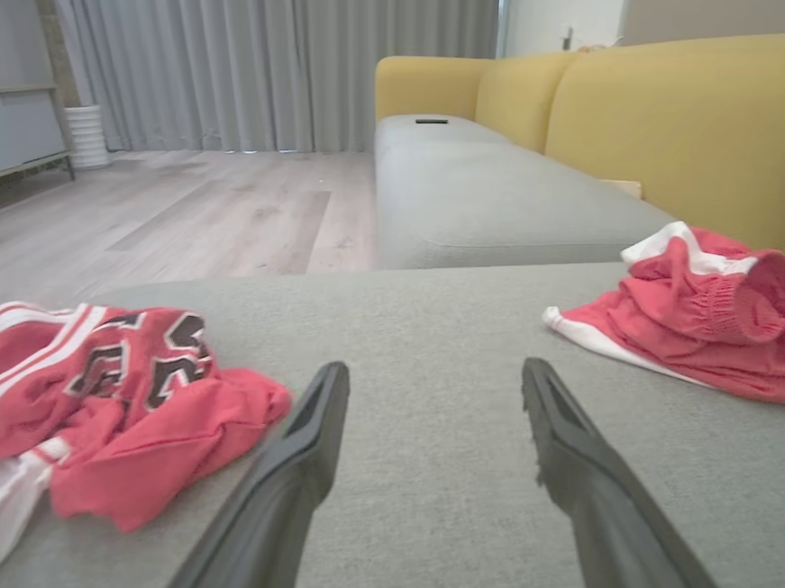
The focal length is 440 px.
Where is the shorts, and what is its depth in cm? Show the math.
Location: (739, 326)
Edges: (719, 389), (761, 250)
Span in pixels = √((761 − 719)² + (389 − 250)²) = 145 px
Real span ≈ 10.0 cm
Depth = focal length × real span ÷ span in pixels = 440 × 10.0 ÷ 145 = 30.3 cm
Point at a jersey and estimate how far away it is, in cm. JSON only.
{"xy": [81, 396], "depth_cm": 23.8}
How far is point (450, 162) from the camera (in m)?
1.140
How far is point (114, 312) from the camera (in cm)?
29.7
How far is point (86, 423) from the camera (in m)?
0.222
